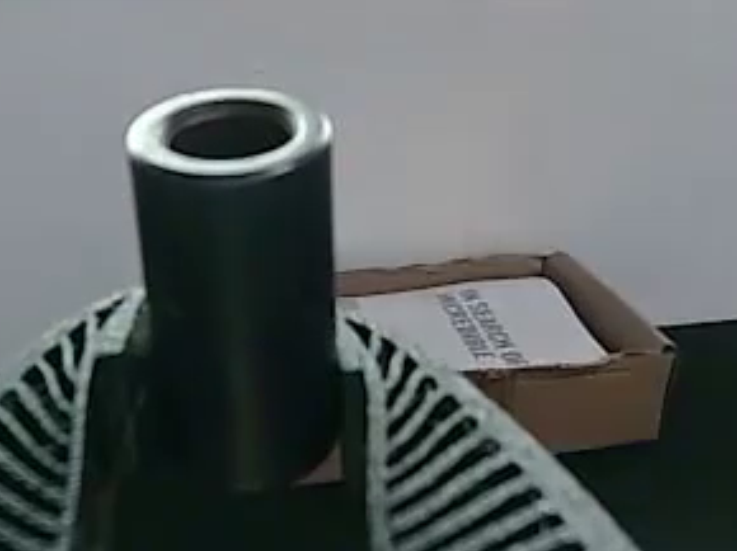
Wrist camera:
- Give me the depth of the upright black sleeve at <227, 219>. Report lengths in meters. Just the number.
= 0.112
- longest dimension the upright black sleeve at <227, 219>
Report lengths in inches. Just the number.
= 1.7
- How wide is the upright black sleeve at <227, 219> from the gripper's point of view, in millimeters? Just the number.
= 19
